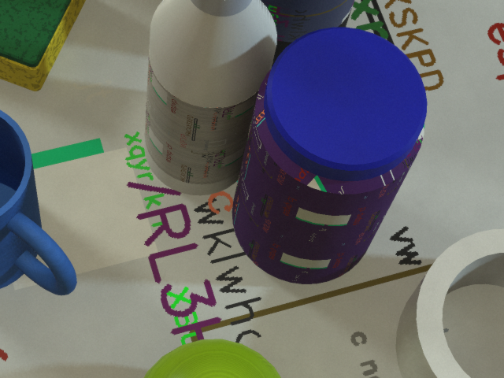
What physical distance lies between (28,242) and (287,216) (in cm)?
12.1

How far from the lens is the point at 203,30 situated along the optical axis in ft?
1.758

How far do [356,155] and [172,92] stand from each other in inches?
3.95

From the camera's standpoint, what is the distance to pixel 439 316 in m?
0.599

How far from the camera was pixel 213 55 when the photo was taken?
0.543 meters

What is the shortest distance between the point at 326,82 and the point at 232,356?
13.4 cm

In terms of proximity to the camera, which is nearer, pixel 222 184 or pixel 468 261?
pixel 468 261

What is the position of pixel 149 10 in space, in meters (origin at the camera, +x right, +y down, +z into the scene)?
(-0.060, -0.104, 0.709)

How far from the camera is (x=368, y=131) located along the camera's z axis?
0.527 m

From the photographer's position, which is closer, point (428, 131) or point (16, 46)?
point (16, 46)

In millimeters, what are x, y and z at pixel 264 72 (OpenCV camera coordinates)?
(6, -54, 565)

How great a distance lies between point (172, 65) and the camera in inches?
21.80

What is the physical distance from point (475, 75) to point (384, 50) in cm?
18.4

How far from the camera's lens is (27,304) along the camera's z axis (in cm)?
63.0

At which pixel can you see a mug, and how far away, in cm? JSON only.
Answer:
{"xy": [20, 222], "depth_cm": 56.5}

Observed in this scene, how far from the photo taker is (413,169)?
2.246 feet

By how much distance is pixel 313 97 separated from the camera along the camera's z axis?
20.91 inches
